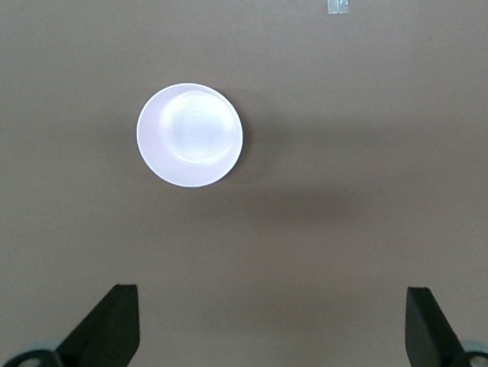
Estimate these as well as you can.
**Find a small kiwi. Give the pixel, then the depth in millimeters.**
Small kiwi not visible.

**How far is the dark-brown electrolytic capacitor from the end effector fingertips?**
Not in view.

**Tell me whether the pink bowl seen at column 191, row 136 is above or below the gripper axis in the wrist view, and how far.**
Up: 12 millimeters.

